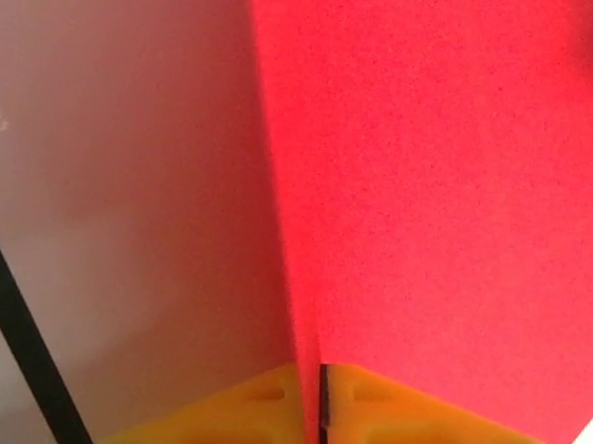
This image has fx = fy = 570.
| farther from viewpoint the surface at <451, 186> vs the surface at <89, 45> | the surface at <451, 186> |
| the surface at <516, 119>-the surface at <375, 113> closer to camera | the surface at <375, 113> |
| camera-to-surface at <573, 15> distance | 14 cm |
